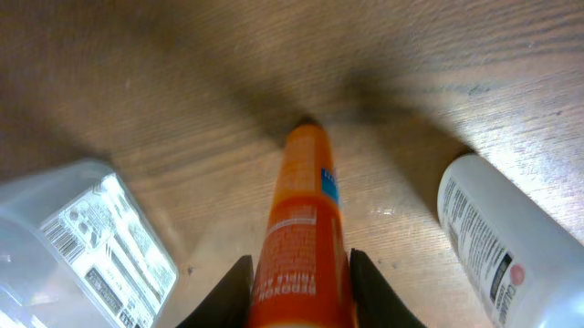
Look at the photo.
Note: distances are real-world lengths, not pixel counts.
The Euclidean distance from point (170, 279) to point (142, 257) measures 3 centimetres.
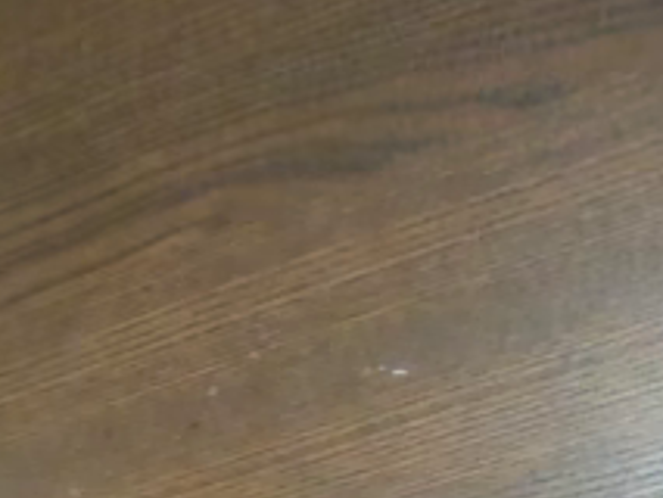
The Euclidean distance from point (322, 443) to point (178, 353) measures 5 centimetres.
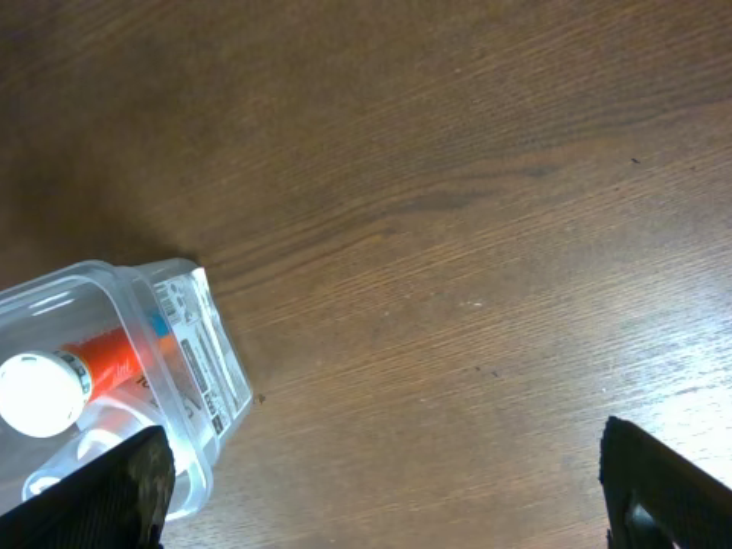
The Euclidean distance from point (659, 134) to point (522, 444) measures 20 centimetres.
